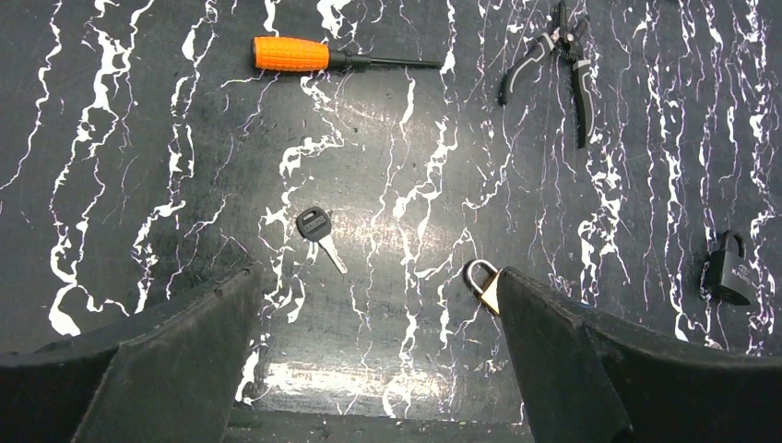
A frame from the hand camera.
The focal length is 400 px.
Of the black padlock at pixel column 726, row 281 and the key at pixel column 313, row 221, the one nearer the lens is the key.
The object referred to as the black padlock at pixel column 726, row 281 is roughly 0.091 m long.
